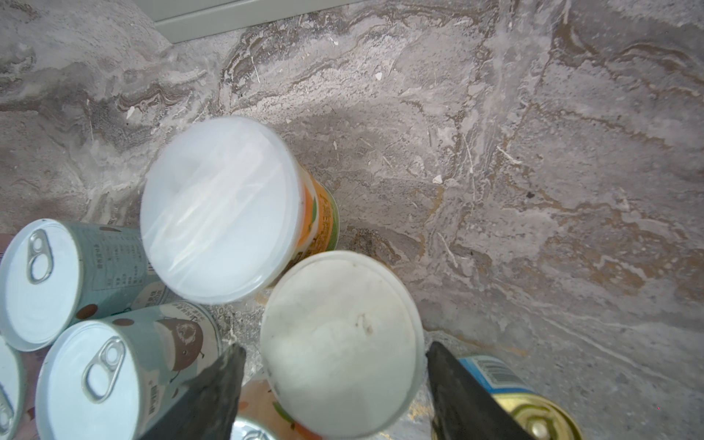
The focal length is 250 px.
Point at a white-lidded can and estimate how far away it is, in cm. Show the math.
Location: (350, 345)
Opposite edges: (264, 365), (421, 324)
Size in the image = √((421 - 264)² + (365 - 324)²) = 162 px
Real size ≈ 5.6 cm
Distance from the camera = focal length · real size / size in the image = 250 · 5.6 / 162 = 8.6 cm
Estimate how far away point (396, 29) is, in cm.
18.8
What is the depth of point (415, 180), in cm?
16.9
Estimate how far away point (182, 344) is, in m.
0.16
